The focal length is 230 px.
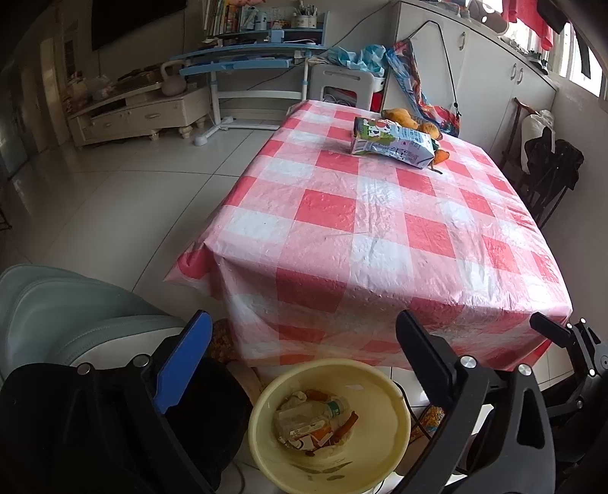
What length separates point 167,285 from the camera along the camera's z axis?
0.62 metres

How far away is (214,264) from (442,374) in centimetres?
19.0

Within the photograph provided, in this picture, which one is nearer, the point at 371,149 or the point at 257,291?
the point at 257,291

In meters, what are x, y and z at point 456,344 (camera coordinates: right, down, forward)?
(0.197, 0.125, 0.234)

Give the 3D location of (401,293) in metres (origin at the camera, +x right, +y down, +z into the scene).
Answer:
(0.080, 0.037, 0.175)

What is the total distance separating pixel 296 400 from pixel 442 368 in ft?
1.52

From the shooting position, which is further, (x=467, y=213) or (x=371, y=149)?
(x=371, y=149)

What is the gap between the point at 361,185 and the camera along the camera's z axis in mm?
267

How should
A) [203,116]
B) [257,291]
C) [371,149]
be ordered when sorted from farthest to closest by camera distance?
1. [203,116]
2. [371,149]
3. [257,291]

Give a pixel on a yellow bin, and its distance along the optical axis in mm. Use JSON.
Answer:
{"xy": [387, 428], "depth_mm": 278}

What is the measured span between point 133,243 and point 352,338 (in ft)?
2.79

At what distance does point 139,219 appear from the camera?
80.1 centimetres

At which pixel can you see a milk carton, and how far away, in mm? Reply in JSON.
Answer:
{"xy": [391, 141], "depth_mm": 284}

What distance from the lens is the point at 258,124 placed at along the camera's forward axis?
1.40 metres

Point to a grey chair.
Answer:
(57, 316)

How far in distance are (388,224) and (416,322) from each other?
148 millimetres

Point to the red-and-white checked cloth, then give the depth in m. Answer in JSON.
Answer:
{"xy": [379, 228], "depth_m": 0.218}

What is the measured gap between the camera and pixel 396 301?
0.18 metres

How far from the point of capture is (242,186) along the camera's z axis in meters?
0.24

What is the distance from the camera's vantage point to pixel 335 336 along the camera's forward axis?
0.27 m

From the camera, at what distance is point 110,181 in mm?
989
